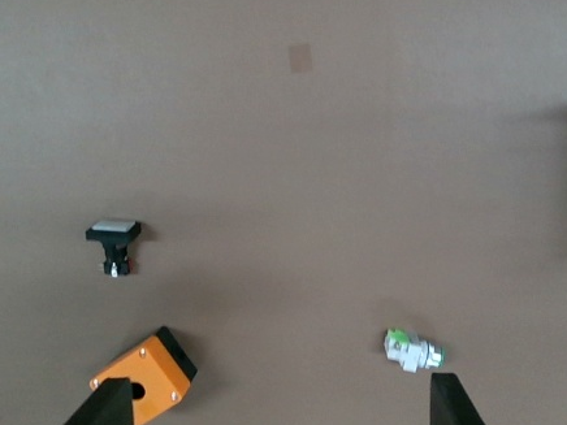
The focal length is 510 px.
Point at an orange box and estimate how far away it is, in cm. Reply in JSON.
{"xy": [160, 369], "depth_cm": 53.2}
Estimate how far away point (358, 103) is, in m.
0.545
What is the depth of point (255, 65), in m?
0.544
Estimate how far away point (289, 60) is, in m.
0.542
